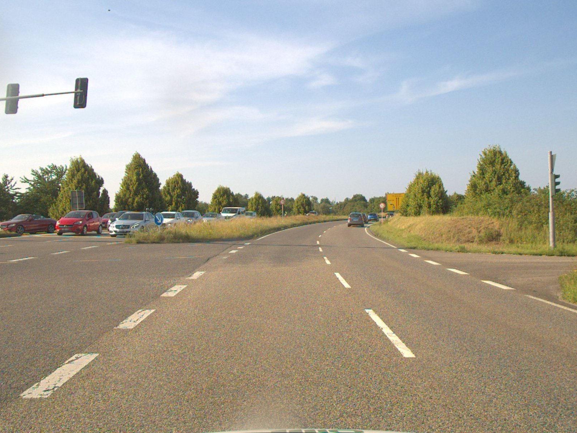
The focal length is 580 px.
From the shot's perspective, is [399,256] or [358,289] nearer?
[358,289]

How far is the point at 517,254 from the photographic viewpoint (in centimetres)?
2380

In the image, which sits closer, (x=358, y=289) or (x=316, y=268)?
(x=358, y=289)

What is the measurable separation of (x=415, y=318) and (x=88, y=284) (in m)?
7.02

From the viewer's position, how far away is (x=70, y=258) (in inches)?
730

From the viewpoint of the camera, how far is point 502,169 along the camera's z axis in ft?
147

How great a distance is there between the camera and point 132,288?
11552mm

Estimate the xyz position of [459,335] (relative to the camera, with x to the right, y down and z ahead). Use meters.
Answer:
(2.22, 1.47, 7.57)

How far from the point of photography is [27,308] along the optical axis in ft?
29.7

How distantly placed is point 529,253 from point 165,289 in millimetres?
17721

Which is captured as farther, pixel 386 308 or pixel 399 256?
pixel 399 256

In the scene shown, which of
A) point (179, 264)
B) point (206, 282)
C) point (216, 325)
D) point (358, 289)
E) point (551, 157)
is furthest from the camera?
point (551, 157)

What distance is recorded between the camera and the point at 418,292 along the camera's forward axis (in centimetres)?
1177

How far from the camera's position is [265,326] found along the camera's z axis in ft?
26.2

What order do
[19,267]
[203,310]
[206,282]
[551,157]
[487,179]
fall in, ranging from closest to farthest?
[203,310], [206,282], [19,267], [551,157], [487,179]

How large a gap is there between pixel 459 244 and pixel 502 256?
7.20 m

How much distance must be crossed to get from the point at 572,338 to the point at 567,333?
37cm

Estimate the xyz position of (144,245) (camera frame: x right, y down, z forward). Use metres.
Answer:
(-6.33, 1.21, 25.55)

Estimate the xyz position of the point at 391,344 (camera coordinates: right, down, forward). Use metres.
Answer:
(1.22, 1.44, 6.91)

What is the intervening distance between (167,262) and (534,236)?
61.5ft

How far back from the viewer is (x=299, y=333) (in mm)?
7575

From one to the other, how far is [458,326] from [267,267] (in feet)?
28.5

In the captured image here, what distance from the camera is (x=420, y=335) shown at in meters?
7.49
